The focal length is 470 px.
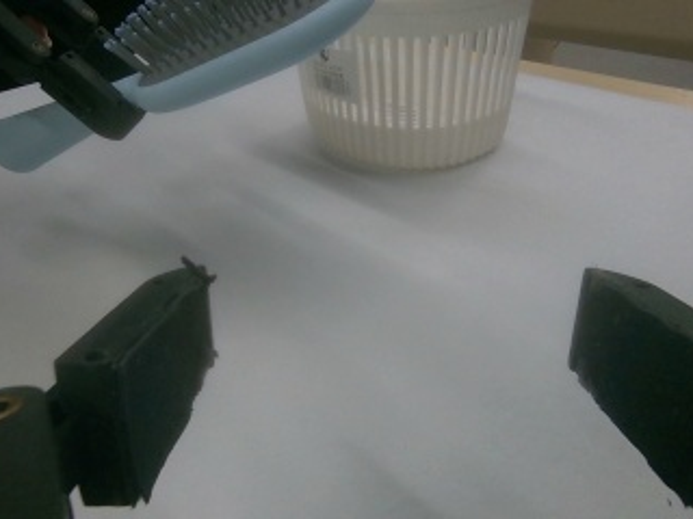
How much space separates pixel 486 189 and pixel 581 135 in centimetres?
10.0

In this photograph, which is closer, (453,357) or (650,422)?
(650,422)

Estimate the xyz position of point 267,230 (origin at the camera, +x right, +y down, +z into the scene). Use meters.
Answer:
(-0.043, -0.016, 0.258)

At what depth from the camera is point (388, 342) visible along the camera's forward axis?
0.196 m

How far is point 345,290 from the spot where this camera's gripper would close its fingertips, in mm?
108

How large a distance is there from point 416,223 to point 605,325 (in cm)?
17.2

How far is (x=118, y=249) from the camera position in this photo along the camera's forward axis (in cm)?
25.1

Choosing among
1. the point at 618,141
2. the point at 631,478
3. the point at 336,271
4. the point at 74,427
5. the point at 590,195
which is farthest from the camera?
the point at 618,141

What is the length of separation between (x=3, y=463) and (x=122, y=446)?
1.6cm

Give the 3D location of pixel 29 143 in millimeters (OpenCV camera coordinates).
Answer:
(-163, -60, 240)

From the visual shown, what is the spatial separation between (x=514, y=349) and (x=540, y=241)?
0.075 metres

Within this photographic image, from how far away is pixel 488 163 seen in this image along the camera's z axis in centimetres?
29.9

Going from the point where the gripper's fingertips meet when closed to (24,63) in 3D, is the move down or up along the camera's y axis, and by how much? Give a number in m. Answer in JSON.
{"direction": "up", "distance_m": 0.089}

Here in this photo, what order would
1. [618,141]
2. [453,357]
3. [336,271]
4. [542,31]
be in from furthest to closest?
1. [542,31]
2. [618,141]
3. [336,271]
4. [453,357]

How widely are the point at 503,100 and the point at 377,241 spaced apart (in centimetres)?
12.4

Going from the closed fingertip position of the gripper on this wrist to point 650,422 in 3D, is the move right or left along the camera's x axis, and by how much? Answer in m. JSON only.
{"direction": "right", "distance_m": 0.041}

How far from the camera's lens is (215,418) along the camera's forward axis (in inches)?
6.81

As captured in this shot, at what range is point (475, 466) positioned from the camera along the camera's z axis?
0.509ft

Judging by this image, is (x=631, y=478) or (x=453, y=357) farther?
(x=453, y=357)

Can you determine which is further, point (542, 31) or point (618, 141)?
point (542, 31)

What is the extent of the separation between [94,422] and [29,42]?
0.621ft

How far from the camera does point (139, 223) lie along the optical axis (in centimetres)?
26.8

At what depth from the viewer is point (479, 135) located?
0.940 feet

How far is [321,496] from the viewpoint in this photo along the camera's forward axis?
15.0 cm

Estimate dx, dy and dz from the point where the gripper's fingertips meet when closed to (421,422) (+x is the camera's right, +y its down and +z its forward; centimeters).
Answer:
(1.8, 5.0, 5.5)

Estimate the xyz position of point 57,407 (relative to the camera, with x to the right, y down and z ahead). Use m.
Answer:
(-0.040, 0.020, 0.064)

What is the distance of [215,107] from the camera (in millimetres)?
388
